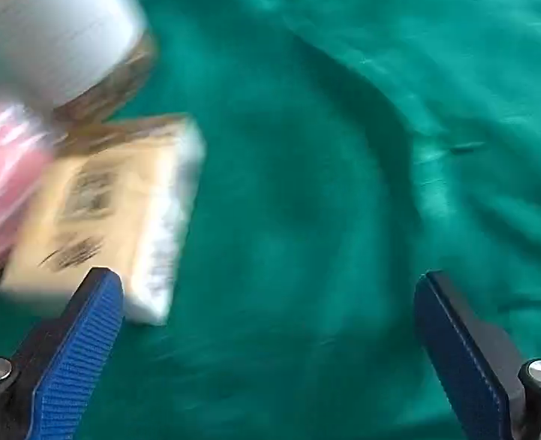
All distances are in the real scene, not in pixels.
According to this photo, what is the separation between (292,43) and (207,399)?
177mm

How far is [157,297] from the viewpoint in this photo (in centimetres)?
15.6

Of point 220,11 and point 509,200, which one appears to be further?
point 220,11

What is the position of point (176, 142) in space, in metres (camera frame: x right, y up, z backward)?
(-0.036, 0.030, -0.174)

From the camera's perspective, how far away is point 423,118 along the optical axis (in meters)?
0.18

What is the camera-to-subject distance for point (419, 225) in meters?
0.15

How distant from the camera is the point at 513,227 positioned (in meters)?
0.14

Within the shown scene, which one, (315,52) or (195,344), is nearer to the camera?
(195,344)

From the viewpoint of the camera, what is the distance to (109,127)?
18.7 cm

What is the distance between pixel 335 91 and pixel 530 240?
108 mm

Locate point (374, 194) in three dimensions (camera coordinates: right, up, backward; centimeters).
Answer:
(3.8, 0.9, -16.7)

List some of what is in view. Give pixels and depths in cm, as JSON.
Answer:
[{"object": "tissue pack", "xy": [112, 212], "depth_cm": 15.8}]

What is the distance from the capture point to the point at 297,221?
0.17 m

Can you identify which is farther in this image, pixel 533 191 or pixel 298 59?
pixel 298 59

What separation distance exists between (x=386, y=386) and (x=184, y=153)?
4.53 inches

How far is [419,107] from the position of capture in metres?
0.18

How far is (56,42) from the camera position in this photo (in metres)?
0.19

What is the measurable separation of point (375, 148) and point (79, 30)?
148 millimetres
